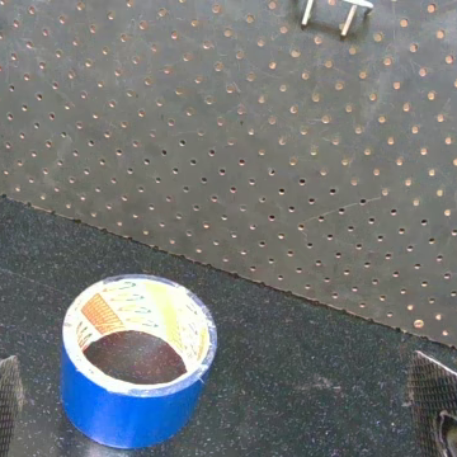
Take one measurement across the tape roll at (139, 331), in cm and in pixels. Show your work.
Real span ≈ 7.9 cm
Edges: (63, 359), (210, 363)
Span in the image = √((210 - 63)² + (363 - 359)²) = 147 px
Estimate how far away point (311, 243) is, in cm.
35.5
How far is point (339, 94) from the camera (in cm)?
30.4
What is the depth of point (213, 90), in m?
0.321
